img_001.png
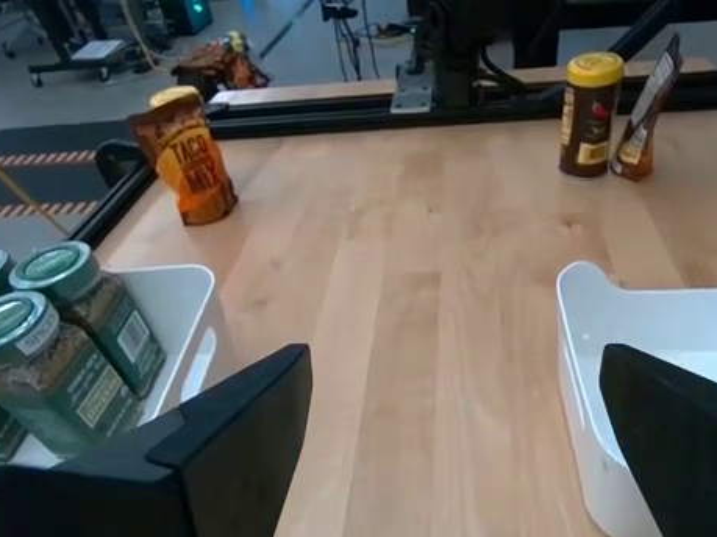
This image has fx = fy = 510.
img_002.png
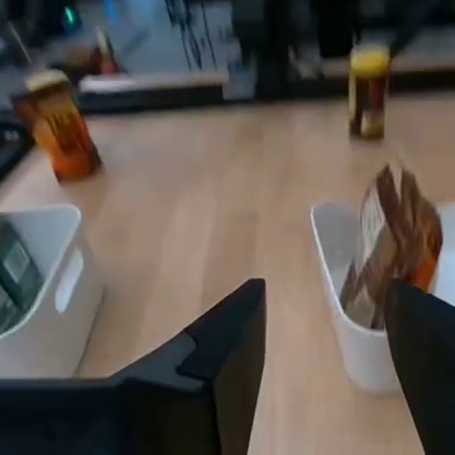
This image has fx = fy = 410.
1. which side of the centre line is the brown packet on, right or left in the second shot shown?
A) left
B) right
B
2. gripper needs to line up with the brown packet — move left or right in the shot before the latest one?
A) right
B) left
A
